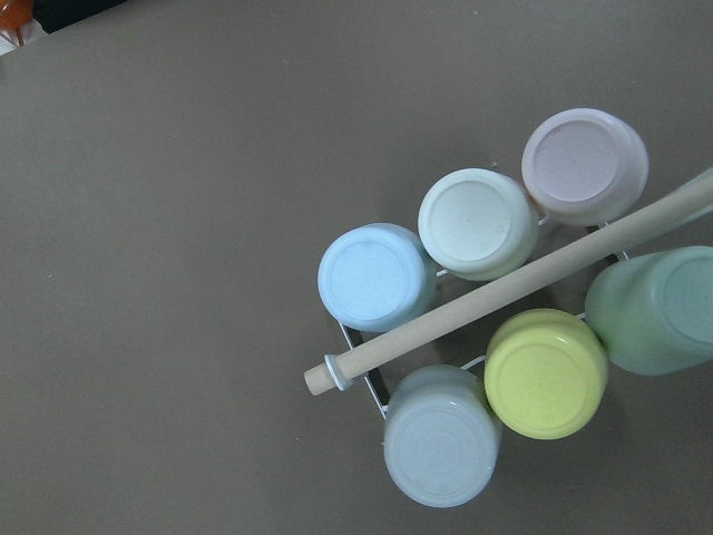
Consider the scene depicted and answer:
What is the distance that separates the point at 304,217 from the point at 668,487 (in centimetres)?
36.0

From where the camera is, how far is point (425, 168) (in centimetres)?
45.2

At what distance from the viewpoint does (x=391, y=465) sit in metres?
0.269

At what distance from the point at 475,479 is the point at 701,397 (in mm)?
249

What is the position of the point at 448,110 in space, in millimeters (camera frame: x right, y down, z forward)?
(81, -141, 458)

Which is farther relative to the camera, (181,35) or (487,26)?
(181,35)

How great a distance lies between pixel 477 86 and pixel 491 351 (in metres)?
0.271

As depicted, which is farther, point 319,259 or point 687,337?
point 319,259

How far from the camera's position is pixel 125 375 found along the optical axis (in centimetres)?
45.4

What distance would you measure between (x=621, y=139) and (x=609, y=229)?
0.052m

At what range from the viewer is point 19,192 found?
49.4 centimetres

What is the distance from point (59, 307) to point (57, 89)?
0.706ft

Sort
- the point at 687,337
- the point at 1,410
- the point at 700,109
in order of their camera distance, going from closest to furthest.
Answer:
the point at 687,337
the point at 700,109
the point at 1,410

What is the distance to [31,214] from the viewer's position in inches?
19.24

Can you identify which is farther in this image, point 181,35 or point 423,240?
point 181,35

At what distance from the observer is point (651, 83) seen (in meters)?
0.442

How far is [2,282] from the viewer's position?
0.481 meters

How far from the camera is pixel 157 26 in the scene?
0.505m

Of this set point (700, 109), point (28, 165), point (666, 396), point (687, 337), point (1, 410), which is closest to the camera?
point (687, 337)

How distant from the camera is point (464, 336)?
1.397 ft

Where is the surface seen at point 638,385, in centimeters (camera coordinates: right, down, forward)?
(22.1, 9.0, 40.4)

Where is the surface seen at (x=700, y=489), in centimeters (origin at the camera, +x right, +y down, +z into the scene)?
(26.0, 16.7, 38.8)

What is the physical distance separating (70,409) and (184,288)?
0.478ft
